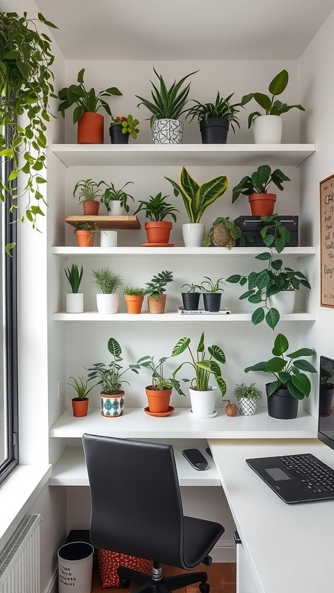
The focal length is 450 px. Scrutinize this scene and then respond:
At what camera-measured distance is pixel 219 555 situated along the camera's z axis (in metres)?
2.49

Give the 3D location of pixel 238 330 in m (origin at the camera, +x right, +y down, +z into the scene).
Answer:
(0.39, 0.19, 2.52)

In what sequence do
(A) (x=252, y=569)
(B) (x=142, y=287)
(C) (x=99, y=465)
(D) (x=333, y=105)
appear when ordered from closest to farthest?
(A) (x=252, y=569) → (C) (x=99, y=465) → (D) (x=333, y=105) → (B) (x=142, y=287)

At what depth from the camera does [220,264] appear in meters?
2.50

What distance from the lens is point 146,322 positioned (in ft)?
8.32

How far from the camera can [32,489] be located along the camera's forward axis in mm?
1837

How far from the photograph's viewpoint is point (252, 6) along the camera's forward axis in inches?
78.9

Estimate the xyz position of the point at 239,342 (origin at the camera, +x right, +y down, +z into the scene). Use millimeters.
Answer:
(404, 256, 2520)

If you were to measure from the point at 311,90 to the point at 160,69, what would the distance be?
2.68 feet

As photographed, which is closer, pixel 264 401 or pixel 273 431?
pixel 273 431

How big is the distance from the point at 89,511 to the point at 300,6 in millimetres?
2740

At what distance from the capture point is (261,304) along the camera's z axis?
2.45 metres

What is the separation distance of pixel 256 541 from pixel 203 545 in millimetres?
606

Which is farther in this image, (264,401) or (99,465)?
(264,401)

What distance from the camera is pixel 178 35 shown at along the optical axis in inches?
87.9

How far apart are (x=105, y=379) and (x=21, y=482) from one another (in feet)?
2.25

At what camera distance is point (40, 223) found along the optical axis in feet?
6.81

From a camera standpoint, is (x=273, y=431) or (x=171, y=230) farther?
(x=171, y=230)

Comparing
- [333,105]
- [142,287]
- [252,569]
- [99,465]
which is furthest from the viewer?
[142,287]

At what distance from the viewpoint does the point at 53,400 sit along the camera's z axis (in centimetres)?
224

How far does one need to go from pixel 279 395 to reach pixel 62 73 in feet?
6.67

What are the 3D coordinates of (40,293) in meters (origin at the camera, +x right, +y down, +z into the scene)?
(-0.58, -0.01, 2.07)

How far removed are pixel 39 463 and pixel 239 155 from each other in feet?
5.84
